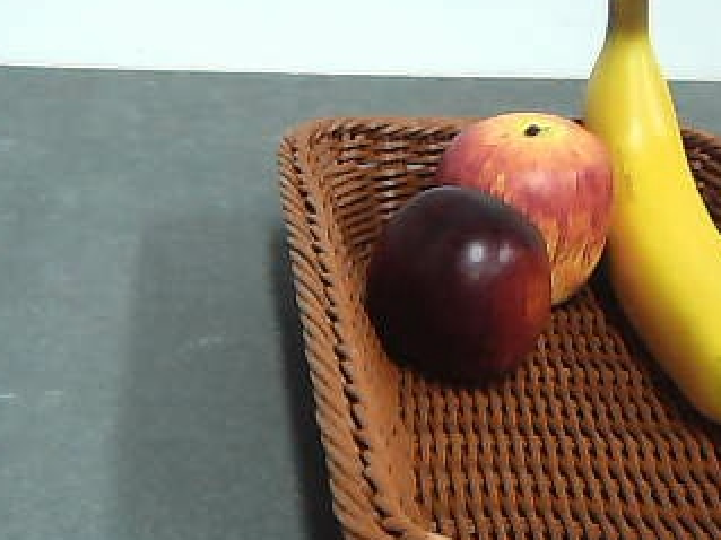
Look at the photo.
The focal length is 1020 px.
Operator: When you look at this photo, can you tell me which of the two, pixel (x=444, y=462) or pixel (x=197, y=292), is positioned farther away from the camera that took it?
Robot: Looks like pixel (x=197, y=292).
Operator: In this image, which is closer: pixel (x=570, y=166) or pixel (x=184, y=84)?
Robot: That would be pixel (x=570, y=166).
Operator: Given pixel (x=376, y=459) and pixel (x=493, y=410), return the one farther from the camera.
Robot: Looks like pixel (x=493, y=410).
Operator: Can you tell how far pixel (x=410, y=283) is from the camera?
Robot: Maybe 34.7cm.
Operator: What distance separates pixel (x=444, y=462) from pixel (x=493, y=410)?
Robot: About 3.7cm apart.
Operator: So how far is pixel (x=197, y=292) from pixel (x=184, y=84)?
Robot: ~28.5cm
